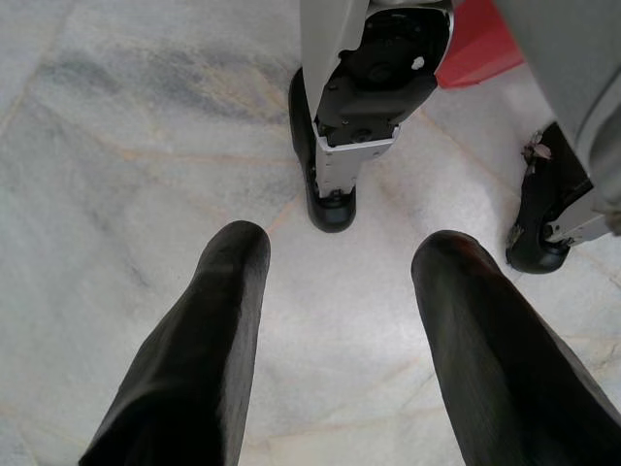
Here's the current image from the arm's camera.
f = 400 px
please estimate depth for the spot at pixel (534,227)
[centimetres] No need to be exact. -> Approximately 52 cm.
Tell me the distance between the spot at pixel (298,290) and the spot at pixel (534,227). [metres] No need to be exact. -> Just about 0.33 m.
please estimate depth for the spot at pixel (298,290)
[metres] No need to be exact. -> Depth: 0.54 m.
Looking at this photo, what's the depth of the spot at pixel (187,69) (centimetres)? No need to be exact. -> That's 47 cm.
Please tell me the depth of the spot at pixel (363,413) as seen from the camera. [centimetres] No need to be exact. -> Estimated at 58 cm.
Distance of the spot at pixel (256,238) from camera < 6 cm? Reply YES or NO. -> NO
